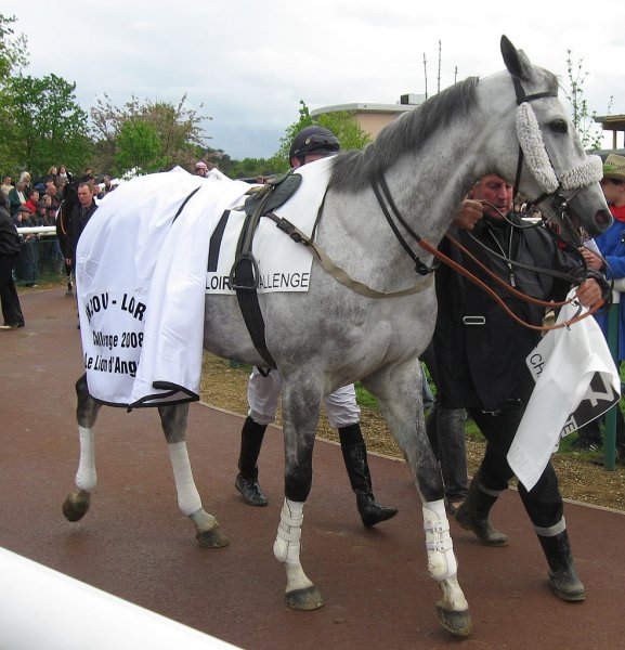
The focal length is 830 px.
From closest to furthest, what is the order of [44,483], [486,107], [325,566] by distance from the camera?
[486,107] → [325,566] → [44,483]

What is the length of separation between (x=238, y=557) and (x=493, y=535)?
4.45 feet

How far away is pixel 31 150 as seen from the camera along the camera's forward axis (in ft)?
81.4

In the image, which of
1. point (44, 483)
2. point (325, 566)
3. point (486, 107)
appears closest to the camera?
point (486, 107)

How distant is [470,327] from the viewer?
3898 millimetres

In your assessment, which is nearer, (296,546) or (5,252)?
(296,546)

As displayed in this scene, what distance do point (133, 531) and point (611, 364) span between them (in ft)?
8.82

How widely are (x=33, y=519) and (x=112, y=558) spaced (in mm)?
767

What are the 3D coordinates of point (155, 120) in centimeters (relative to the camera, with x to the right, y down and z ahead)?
(-627, -815, 3306)

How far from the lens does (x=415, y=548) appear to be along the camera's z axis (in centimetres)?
439

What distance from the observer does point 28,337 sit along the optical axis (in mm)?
10711

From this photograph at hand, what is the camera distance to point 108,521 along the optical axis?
15.6ft

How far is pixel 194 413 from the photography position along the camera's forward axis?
7.14m

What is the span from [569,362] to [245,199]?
1.70 metres

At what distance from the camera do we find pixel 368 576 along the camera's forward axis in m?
4.04

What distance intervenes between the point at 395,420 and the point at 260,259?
963mm

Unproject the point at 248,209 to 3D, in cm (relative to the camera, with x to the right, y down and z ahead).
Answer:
(-30, -54, 388)

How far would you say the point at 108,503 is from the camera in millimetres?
5059

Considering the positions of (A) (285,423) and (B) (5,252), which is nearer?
(A) (285,423)

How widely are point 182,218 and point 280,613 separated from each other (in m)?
1.88

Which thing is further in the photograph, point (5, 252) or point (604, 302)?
point (5, 252)

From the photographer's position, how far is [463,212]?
3615mm

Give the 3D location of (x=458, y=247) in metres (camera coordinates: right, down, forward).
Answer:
(0.67, -0.36, 3.80)
